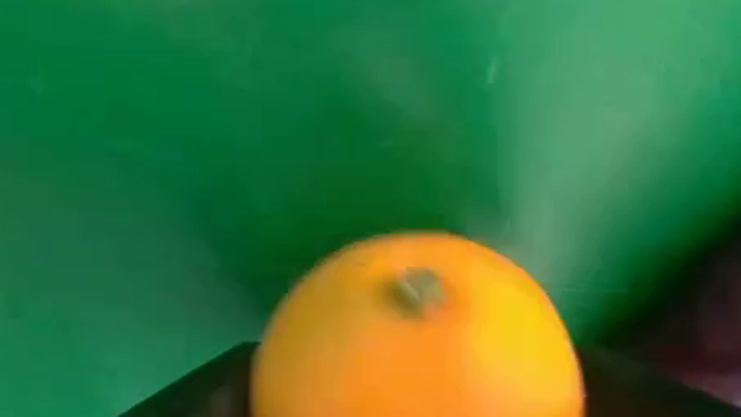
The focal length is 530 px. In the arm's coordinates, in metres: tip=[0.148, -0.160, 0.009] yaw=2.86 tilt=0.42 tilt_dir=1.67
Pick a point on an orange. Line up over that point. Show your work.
Orange: pixel (416, 394)
Where the gripper would land: (401, 300)
Gap right in the image ≈ -0.008 m (measured parallel to the ground, though from here the point appears right of the landing spot)
Gap up in the image ≈ 0.024 m (measured parallel to the ground, though from here the point appears below the landing spot)
Image right, in the arm's axes = (cos(yaw), sin(yaw)) = (cos(2.86), sin(2.86)) = (-0.961, 0.278)
Image up, in the arm's axes = (-sin(yaw), cos(yaw)) = (-0.278, -0.961)
Move = gap right × image right + gap up × image up = -0.008 × (-0.961, 0.278) + 0.024 × (-0.278, -0.961) = (0.001, -0.025) m
Target = tip + move = (0.148, -0.160) + (0.001, -0.025) = (0.149, -0.185) m
Distance to move = √(0.001² + (-0.025)²) = 0.025 m
Lined up before moving (within 0.02 m)? 0.025 ≥ 0.02, so no
